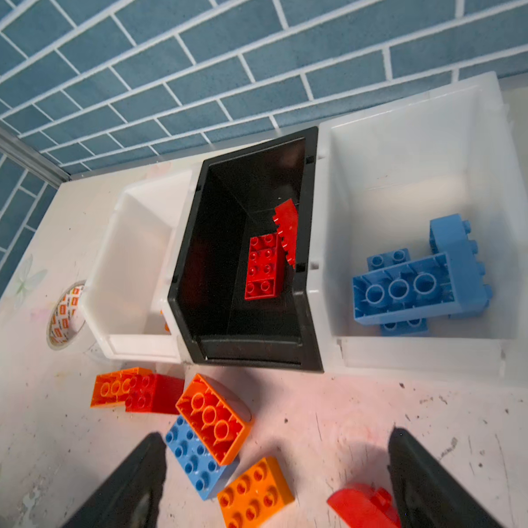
Are my fingertips within 6 centimeters of the white bin near (x=413, y=357)?
(A) Yes
(B) No

(B) No

